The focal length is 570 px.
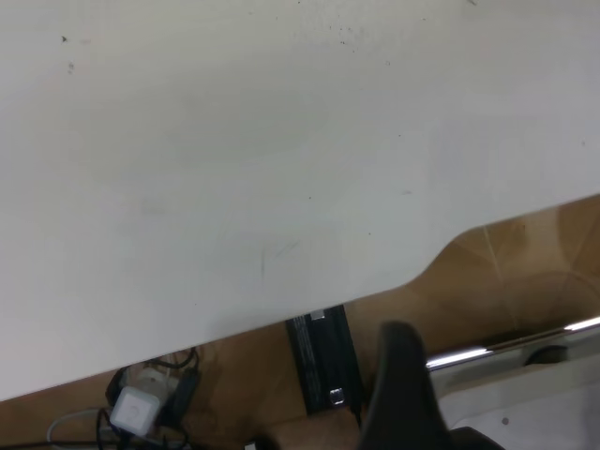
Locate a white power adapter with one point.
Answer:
[135,409]

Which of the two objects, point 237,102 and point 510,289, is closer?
point 237,102

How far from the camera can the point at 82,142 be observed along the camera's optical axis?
40.0 cm

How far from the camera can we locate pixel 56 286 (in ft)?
1.28

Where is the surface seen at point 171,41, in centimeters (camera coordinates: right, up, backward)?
(-9.5, 13.4, -40.7)

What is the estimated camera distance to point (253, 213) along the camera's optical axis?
1.302 feet

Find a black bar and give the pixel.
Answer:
(324, 362)

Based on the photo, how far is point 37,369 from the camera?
1.270 ft

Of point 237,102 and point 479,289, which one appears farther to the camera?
point 479,289

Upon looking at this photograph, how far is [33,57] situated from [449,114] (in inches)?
11.55

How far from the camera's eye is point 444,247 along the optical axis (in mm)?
400

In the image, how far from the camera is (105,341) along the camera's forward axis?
15.31 inches

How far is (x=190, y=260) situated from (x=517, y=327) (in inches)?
37.83

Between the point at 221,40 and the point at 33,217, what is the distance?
17.9 cm

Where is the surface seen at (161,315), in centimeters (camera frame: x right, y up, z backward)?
(-9.8, -5.7, -39.0)

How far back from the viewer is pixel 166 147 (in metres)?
0.40

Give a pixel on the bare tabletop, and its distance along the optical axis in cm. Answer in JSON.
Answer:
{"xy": [233, 169], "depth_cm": 39.9}

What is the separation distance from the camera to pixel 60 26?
0.41 meters

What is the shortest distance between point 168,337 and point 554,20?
349 mm
